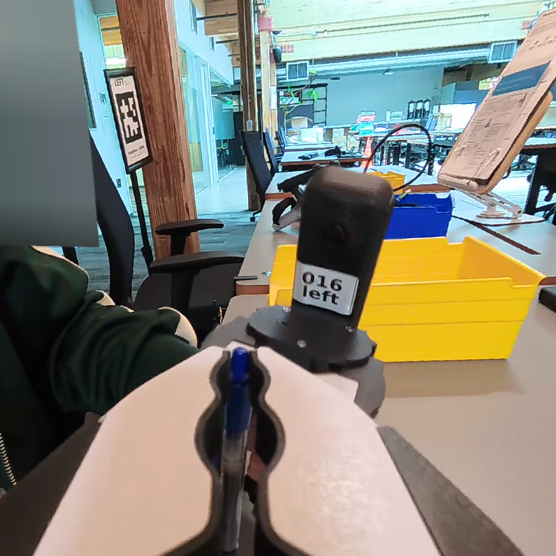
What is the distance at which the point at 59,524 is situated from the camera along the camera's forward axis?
6.3 cm

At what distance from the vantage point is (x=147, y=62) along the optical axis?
1.84 meters

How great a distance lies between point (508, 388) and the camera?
1.573 ft

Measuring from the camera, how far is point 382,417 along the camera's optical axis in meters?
0.43

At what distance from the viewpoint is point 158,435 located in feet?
0.28

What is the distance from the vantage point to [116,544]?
0.06m

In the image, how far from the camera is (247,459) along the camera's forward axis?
0.21 meters

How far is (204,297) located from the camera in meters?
1.22

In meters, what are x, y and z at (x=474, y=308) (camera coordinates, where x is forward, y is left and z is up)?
(0.514, -0.212, -0.043)

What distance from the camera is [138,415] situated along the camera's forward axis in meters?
0.09
